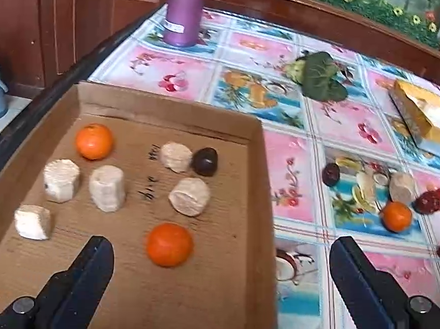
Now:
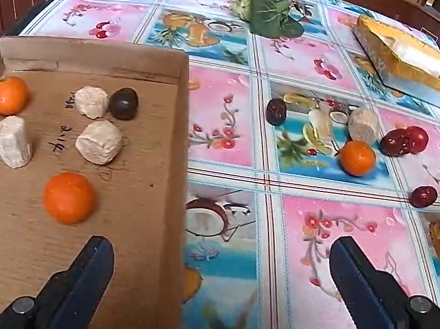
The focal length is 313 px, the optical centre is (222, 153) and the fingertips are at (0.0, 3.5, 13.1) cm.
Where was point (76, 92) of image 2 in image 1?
[161, 146]
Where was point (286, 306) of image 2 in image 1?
out of view
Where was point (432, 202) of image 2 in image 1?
out of view
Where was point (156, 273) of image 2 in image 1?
[242, 310]
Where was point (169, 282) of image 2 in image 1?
[259, 318]
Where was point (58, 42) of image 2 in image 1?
[140, 96]
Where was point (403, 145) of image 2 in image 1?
[433, 204]
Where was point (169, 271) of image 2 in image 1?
[259, 309]
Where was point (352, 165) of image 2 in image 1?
[392, 223]
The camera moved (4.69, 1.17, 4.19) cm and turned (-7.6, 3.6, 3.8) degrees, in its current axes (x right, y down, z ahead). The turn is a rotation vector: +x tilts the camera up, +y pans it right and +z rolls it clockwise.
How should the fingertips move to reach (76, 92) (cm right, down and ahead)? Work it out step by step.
In image 1: (161, 146)
Lens distortion: too large to triangulate
Estimated depth ≈ 23.7 cm
Right of the camera ≈ -12.1 cm
Down from the camera ≈ -5.1 cm
Offset = (right, down, depth) - fingertips = (-12.1, -5.1, 23.7) - (0.0, 3.5, 13.1) = (-12.1, -8.6, 10.6) cm
Between the fingers? no
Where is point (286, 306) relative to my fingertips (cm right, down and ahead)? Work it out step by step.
In image 1: out of view, so can't triangulate
Estimated depth ≈ 17.8 cm
Right of the camera ≈ 4.1 cm
Down from the camera ≈ 9.7 cm
Offset = (right, down, depth) - fingertips = (4.1, 9.7, 17.8) - (0.0, 3.5, 13.1) = (4.1, 6.2, 4.7) cm
Between the fingers? no
